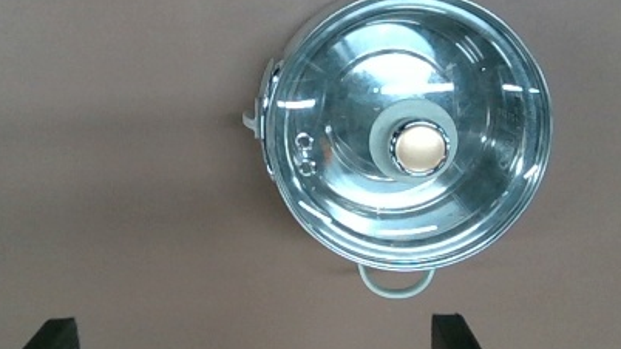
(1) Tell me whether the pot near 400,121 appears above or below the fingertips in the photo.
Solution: Above
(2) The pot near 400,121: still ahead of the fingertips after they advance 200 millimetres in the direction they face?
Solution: Yes
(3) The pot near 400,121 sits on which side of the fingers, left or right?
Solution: Right
